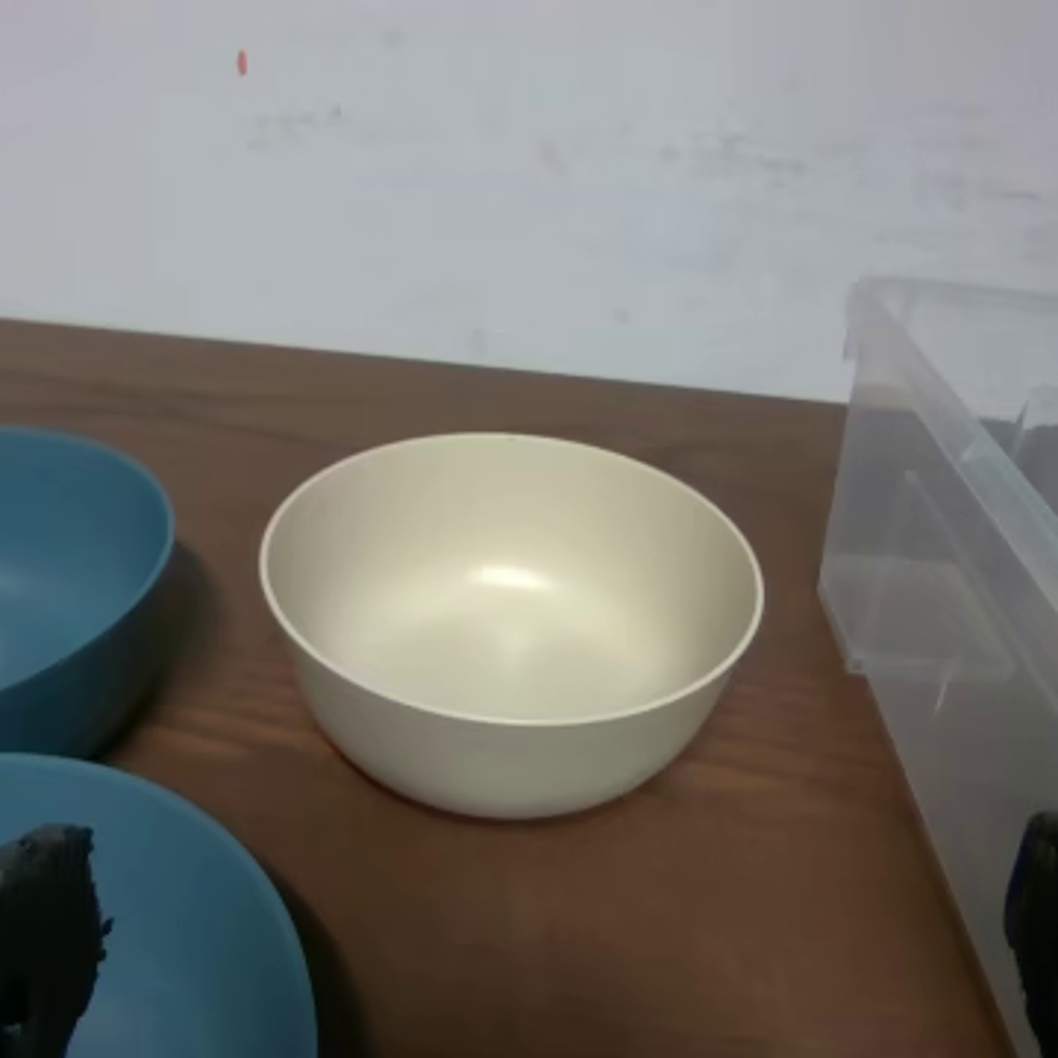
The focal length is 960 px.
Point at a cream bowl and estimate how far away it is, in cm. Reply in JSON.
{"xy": [512, 586], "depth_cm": 39.9}
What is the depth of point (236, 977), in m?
0.206
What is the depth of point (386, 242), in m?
0.584
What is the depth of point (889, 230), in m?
0.556
